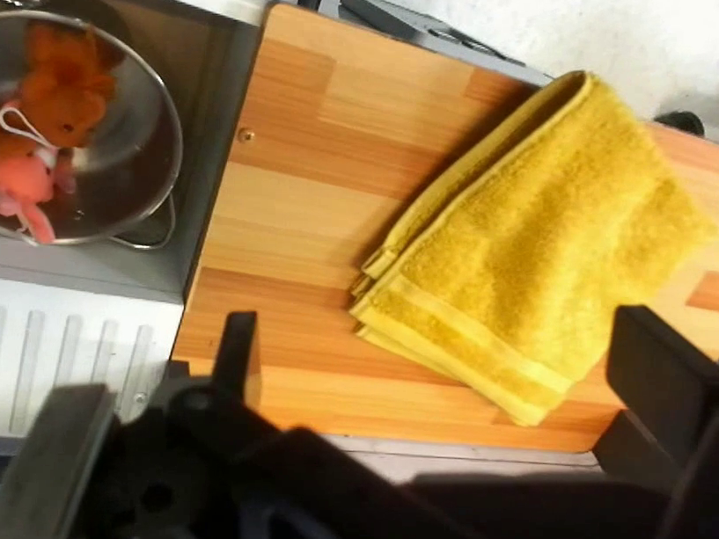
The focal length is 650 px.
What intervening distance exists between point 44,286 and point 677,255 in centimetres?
35.6

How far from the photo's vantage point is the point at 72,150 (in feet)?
1.157

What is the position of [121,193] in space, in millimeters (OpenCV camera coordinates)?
(-134, -43, 357)

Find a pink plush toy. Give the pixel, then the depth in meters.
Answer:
(18, 181), 0.323 meters

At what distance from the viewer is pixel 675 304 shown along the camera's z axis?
17.29 inches

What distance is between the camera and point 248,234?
12.88 inches

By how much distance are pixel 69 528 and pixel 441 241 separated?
28.3 cm

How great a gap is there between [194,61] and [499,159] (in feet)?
0.575

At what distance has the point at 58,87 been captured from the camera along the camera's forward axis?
323 millimetres

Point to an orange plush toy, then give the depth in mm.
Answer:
(64, 95), 325 mm

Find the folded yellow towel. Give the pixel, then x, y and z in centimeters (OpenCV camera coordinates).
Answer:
(526,244), at (9.2, -1.4, 36.1)

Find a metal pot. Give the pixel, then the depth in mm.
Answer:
[172,121], 326 mm

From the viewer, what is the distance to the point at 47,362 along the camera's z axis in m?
0.336

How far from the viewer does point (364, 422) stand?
41.6 cm

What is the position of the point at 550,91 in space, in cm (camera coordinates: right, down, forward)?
(9.3, -8.7, 32.0)

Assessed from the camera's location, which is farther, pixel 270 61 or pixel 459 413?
pixel 459 413

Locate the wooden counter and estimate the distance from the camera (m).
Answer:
[305,200], 0.327 m

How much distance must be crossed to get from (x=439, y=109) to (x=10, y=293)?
23.1 cm

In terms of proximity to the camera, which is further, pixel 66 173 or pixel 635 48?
pixel 635 48

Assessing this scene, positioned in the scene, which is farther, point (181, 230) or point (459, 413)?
point (459, 413)

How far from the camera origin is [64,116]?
32.8 centimetres

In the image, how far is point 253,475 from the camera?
0.291ft
